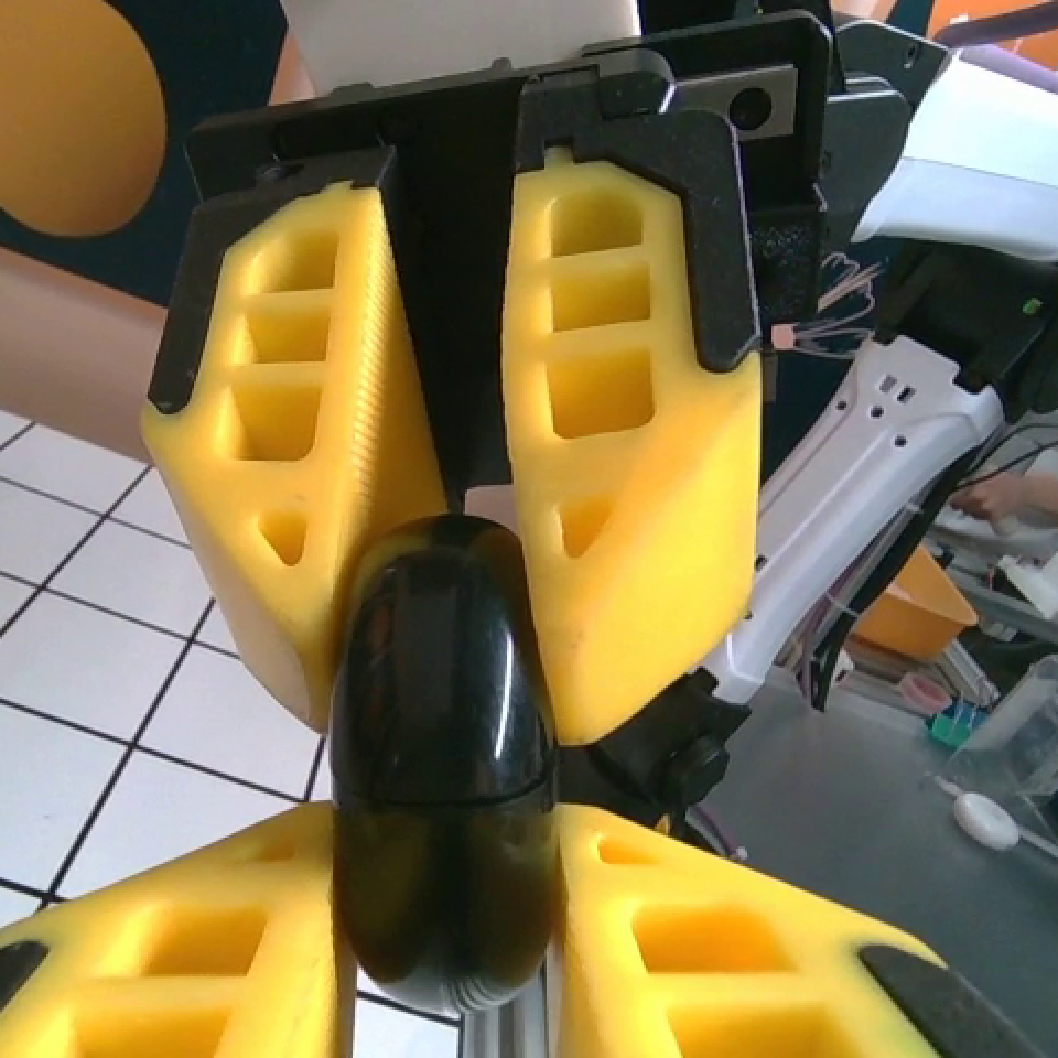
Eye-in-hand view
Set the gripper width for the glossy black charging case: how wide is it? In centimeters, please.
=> 2 centimetres
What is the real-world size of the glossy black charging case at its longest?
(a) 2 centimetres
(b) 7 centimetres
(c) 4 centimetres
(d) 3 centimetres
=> (c) 4 centimetres
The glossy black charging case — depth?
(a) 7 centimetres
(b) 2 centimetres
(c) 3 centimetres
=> (a) 7 centimetres
